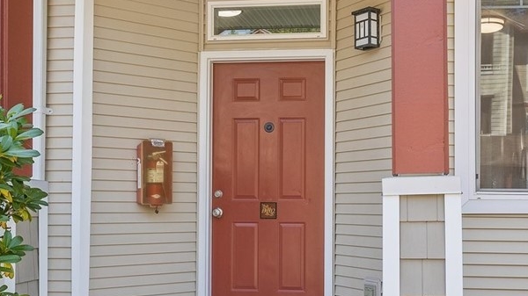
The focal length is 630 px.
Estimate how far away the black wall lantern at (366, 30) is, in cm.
453.1
